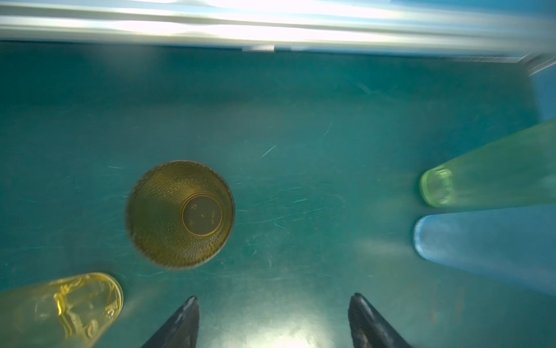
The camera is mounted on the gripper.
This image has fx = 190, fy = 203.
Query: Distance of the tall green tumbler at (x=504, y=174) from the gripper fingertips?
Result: 11.2 inches.
